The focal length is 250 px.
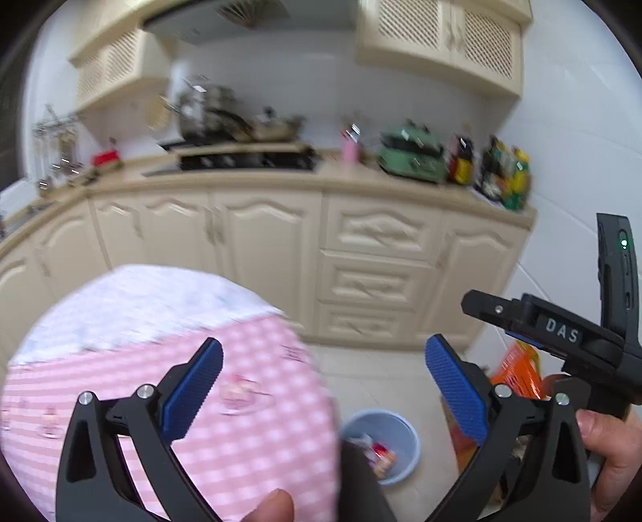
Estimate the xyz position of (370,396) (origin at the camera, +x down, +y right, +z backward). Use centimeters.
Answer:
(54.2, 20.1, -94.2)

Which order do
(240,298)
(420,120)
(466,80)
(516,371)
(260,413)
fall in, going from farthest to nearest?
(420,120) > (466,80) > (516,371) > (240,298) > (260,413)

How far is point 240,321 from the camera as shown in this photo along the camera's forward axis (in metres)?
0.317

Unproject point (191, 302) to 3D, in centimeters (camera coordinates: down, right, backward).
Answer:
(5.1, -19.9, -33.5)

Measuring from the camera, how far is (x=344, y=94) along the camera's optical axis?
1.000 m

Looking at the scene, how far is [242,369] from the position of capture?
0.832 ft

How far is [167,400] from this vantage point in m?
0.064

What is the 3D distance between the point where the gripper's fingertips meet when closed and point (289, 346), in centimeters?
17.5

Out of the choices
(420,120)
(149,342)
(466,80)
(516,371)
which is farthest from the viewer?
(420,120)

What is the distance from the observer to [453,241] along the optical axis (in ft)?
2.575

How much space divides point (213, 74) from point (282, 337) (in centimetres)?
144.4

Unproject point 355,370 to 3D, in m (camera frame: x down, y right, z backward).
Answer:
(0.461, 0.147, -1.055)

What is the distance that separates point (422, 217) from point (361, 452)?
2.266 feet

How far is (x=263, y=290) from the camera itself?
97.6 cm

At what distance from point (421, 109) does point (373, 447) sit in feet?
4.933

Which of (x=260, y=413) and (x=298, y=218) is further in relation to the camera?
(x=298, y=218)

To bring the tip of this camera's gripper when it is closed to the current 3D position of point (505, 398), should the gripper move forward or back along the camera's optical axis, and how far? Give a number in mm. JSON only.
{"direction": "back", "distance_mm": 71}

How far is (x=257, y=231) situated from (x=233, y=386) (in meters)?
0.668

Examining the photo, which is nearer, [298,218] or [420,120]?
[298,218]

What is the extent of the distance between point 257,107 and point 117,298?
116.7 centimetres

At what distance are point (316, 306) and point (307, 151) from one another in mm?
644

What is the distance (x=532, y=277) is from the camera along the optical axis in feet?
2.253

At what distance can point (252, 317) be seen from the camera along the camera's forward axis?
0.324 meters

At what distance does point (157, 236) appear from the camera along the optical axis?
87.6 cm

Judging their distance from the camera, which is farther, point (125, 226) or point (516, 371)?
point (125, 226)

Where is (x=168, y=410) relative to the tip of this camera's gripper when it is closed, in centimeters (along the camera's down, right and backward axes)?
(1.2, -5.1, 7.0)

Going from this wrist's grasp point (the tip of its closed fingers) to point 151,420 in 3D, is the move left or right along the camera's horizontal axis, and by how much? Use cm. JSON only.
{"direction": "left", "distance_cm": 5.3}
